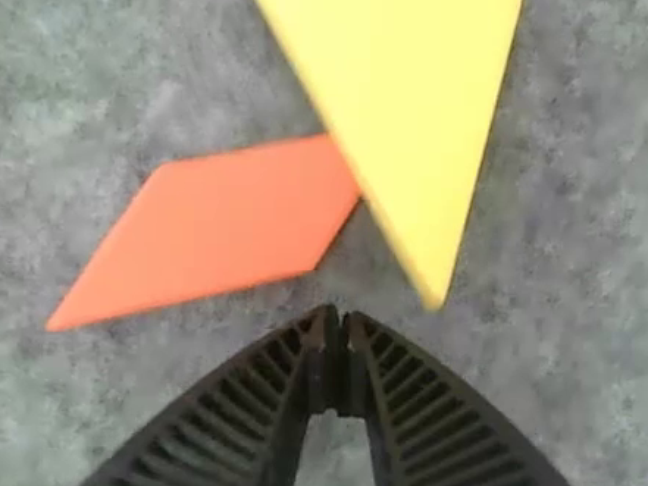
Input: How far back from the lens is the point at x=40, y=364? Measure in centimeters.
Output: roughly 13.1 cm
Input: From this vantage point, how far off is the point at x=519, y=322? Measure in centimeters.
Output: roughly 13.9 cm
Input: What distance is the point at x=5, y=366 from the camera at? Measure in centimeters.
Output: roughly 13.0 cm
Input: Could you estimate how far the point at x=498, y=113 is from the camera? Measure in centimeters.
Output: roughly 14.0 cm
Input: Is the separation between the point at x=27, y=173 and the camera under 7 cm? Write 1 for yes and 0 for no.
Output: 0
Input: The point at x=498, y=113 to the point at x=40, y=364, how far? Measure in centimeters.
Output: roughly 10.4 cm
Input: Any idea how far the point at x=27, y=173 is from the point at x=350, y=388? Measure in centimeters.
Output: roughly 7.4 cm
